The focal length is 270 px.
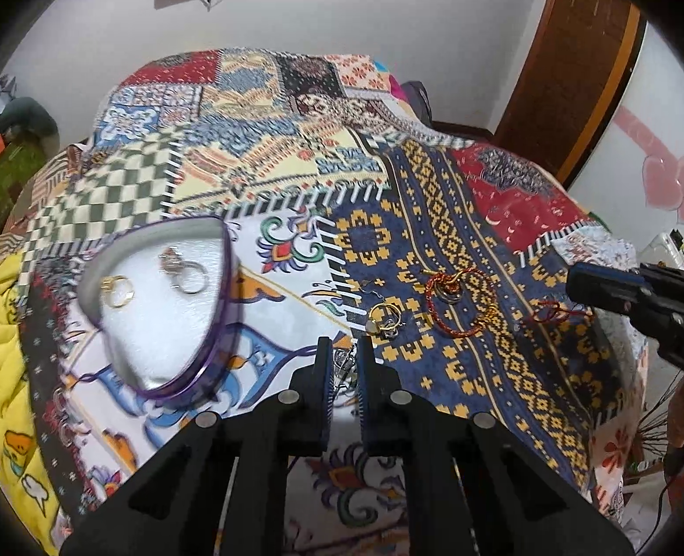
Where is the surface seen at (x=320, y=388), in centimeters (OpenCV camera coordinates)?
(-0.7, 3.7, 8.5)

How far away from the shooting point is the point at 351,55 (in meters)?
0.57

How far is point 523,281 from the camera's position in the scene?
0.601 ft

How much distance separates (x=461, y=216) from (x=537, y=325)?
0.381ft

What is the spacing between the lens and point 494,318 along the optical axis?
0.17 meters

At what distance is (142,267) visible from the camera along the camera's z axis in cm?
12.1

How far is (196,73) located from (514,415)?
0.75 meters

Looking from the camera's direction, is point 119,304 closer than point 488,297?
Yes

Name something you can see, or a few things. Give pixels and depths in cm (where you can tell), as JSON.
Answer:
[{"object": "patchwork quilt", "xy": [267, 127], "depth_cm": 21.4}, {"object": "gold ring", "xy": [118, 290]}, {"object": "silver ring", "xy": [189, 278]}, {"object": "wooden door", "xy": [572, 82]}, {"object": "yellow blanket", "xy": [8, 324]}, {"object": "purple heart-shaped box", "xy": [222, 302], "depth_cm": 11.4}]

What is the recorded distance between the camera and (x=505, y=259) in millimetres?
200

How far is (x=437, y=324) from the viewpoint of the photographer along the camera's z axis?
15.8 centimetres

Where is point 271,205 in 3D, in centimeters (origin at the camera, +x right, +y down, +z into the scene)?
(-5.0, -5.1, 18.0)

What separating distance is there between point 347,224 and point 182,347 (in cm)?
13.4

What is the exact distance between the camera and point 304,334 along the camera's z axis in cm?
14.3

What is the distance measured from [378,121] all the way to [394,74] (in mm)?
1205

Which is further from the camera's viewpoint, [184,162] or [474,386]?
[184,162]

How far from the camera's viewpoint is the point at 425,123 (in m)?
1.28

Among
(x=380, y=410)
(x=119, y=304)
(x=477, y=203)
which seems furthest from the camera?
(x=477, y=203)
